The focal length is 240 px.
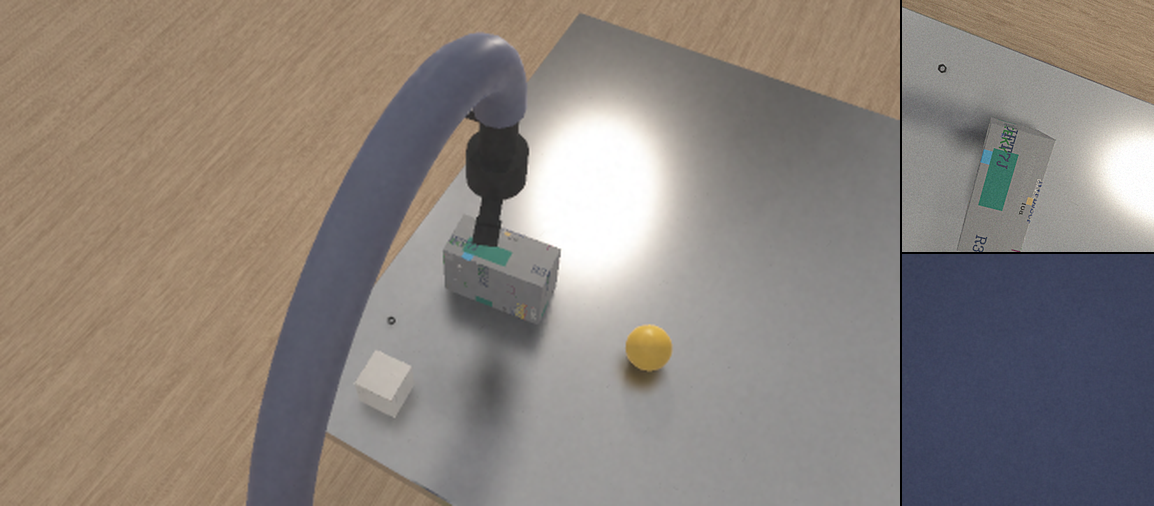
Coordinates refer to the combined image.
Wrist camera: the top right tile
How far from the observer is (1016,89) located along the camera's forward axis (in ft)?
1.018

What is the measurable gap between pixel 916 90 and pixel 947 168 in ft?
0.358

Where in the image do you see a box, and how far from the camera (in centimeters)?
(1005, 190), 22.6 centimeters

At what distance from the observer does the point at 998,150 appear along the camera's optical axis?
22.1 centimetres

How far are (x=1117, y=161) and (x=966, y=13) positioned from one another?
1028 mm

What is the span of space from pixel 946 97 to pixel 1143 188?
11.70 inches

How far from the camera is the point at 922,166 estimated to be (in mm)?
300

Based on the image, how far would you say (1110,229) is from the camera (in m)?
0.349

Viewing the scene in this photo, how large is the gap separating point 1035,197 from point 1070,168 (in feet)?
0.370

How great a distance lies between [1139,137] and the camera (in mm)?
342

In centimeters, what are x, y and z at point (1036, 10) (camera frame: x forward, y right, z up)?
(114.6, 3.5, 52.7)

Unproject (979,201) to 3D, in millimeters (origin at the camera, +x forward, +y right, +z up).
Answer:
(223, -48, -74)

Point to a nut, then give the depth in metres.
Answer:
(939, 67), 0.289 metres

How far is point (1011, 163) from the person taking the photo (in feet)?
0.735

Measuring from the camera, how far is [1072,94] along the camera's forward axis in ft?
1.058

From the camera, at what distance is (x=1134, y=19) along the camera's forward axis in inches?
47.99
